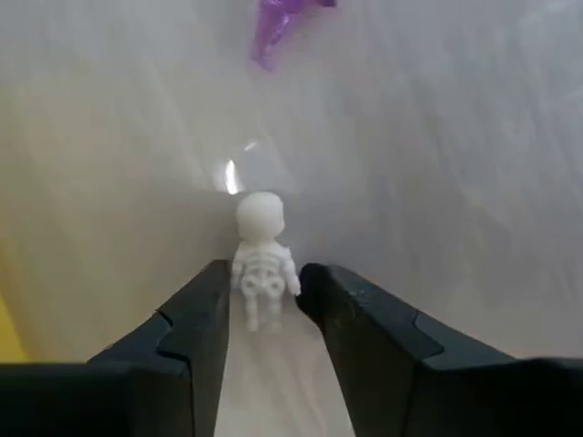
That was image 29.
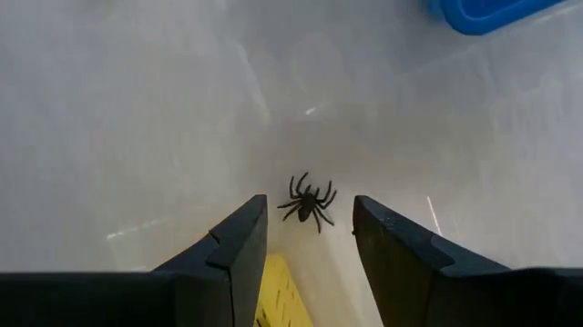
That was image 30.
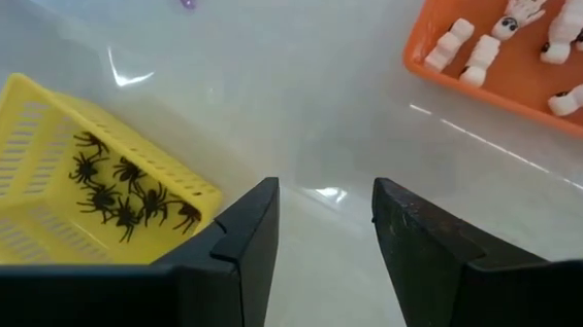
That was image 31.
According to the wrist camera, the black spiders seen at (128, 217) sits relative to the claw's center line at 8cm down.
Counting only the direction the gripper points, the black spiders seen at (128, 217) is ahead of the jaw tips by 11cm.
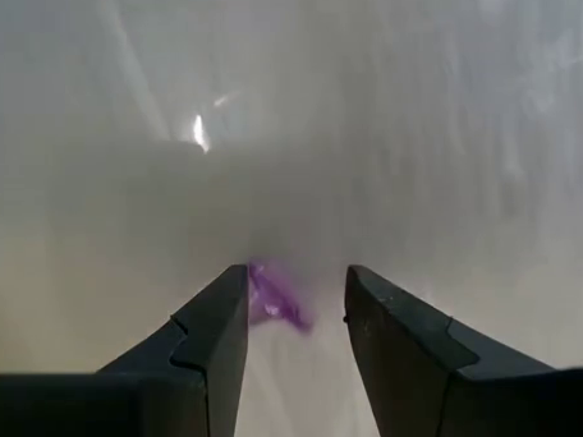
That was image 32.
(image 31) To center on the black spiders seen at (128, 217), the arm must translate left.
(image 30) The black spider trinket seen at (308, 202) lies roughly 5cm from the fingertips.
